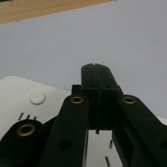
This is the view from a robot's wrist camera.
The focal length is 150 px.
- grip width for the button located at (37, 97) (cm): 1.5
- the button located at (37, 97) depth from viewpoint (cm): 14.7
